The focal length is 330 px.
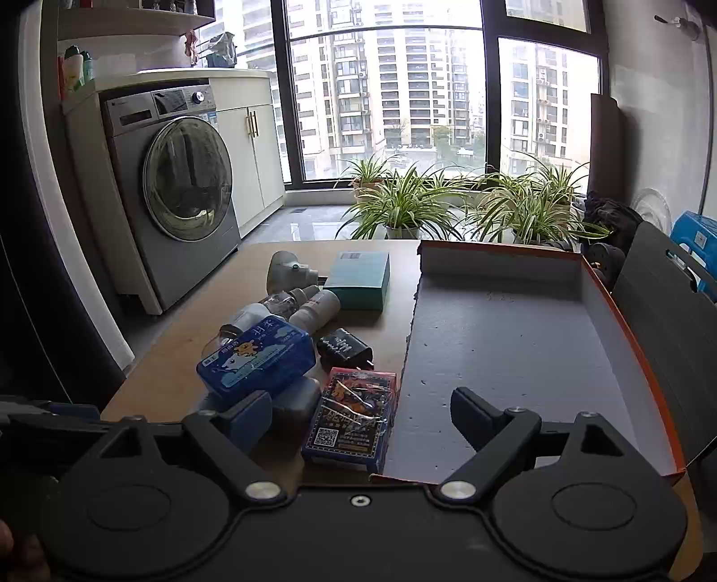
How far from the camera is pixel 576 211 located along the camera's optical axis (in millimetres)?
1208

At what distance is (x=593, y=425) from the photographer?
2.86 inches

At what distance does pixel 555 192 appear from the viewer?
4.300ft

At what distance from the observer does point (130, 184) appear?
33.02 inches

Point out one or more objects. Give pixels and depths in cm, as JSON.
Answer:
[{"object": "orange-walled tray", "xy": [637, 354], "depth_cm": 23.5}]

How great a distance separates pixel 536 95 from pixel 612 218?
0.919m

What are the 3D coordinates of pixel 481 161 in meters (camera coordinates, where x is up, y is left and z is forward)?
(0.909, -0.715, 1.762)

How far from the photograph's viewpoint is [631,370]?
0.788 feet

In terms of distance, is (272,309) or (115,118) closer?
(272,309)

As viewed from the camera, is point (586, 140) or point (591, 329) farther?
point (586, 140)

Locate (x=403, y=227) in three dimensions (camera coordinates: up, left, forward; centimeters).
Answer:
(34.0, -16.4, 128.7)

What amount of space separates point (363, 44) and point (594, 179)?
1473mm

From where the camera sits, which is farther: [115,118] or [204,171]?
[204,171]

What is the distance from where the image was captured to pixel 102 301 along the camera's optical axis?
29.92 inches

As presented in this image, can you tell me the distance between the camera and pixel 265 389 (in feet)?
0.814

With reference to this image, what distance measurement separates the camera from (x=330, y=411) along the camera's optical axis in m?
0.257

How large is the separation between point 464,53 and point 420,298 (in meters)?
1.810

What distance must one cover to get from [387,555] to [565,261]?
46.0 centimetres
